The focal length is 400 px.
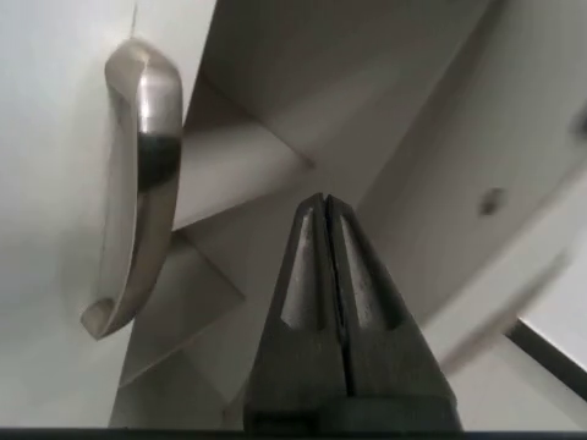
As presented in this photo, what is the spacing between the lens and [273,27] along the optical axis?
341 millimetres

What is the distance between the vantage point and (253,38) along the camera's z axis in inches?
13.97

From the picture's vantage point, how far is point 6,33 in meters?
0.094

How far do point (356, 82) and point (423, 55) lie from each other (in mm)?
55

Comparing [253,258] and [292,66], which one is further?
[253,258]

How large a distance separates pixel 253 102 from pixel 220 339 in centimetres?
30.8

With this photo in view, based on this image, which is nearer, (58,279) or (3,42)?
(3,42)

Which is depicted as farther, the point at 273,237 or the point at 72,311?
the point at 273,237

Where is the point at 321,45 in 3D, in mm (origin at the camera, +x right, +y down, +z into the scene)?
(22, -142, 325)

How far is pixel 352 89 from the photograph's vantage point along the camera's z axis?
1.071 ft

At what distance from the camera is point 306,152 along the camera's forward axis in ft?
1.211

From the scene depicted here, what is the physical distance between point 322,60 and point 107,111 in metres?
0.241

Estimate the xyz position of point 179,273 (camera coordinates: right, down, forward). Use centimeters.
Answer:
(-15.2, 7.0, 52.2)

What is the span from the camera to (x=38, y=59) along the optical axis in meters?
0.102

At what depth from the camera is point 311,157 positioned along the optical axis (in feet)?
1.207

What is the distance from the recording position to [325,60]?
0.329 meters

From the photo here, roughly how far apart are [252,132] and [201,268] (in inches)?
7.90
